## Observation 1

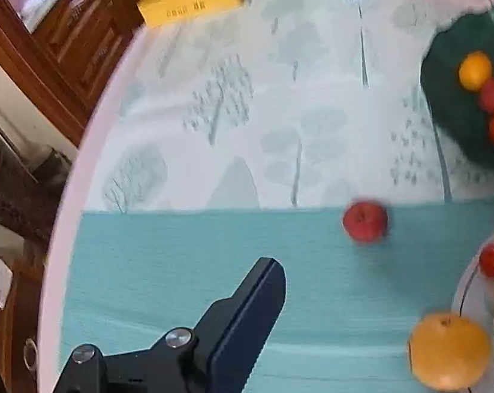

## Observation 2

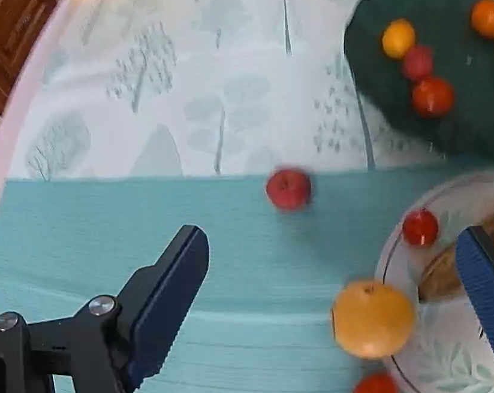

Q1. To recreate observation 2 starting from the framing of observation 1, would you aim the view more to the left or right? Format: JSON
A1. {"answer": "right"}

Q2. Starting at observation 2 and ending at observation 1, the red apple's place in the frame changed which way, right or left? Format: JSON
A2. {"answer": "right"}

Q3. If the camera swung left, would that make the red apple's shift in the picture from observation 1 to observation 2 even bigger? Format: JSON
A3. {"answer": "no"}

